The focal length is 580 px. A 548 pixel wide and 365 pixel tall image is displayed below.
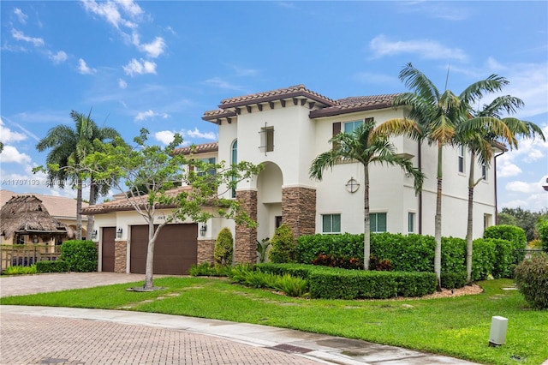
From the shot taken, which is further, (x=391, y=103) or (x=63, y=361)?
(x=391, y=103)

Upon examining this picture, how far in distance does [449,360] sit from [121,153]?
49.2ft

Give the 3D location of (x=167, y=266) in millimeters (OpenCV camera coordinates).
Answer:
(-5260, 4119, 28594)

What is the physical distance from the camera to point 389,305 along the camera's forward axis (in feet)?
57.3

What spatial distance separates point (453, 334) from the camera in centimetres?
1205

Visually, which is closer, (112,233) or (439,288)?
(439,288)

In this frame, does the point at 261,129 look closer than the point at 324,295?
No

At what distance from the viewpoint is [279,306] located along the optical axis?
680 inches

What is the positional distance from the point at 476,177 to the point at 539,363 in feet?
72.2

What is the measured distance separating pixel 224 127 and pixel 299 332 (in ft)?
54.5

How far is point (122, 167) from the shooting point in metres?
21.9

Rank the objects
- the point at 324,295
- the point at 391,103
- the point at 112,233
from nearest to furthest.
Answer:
the point at 324,295
the point at 391,103
the point at 112,233

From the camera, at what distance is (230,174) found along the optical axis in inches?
883

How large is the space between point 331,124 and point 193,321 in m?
12.9

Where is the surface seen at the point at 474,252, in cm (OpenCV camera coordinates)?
(834, 290, 2408)

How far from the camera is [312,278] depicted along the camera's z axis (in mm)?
19375

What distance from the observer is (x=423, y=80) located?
829 inches

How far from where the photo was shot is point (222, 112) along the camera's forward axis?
28266 mm

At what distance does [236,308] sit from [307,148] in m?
10.5

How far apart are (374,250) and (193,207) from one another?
7.10 m

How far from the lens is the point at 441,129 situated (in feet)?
63.8

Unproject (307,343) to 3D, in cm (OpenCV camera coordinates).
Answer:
(70, 333, 1202)

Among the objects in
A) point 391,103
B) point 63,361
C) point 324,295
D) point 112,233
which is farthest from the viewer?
point 112,233
